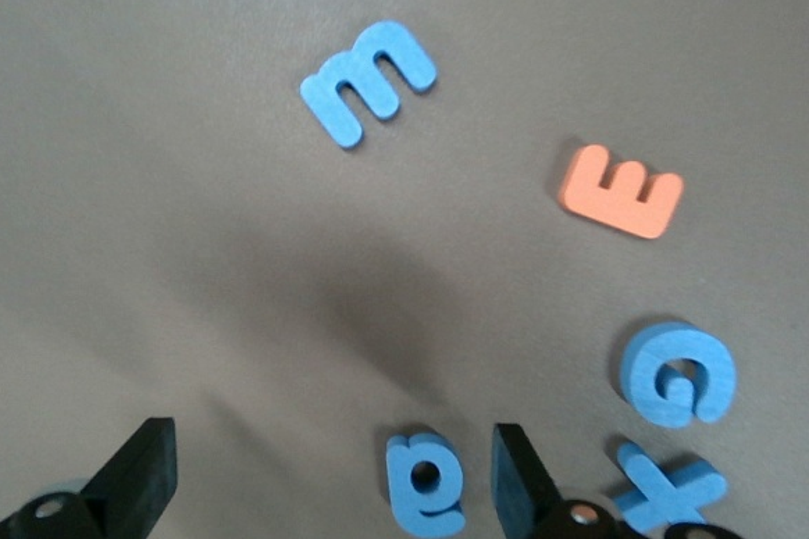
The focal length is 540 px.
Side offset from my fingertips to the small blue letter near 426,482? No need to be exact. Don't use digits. One inch right.
